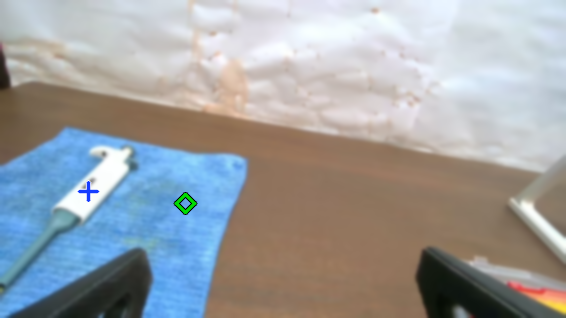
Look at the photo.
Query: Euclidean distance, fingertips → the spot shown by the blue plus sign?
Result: Around 0.300m to the spot shown by the blue plus sign.
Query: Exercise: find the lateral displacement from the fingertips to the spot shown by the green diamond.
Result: Should be 0.127m left.
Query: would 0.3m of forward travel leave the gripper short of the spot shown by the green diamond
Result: no
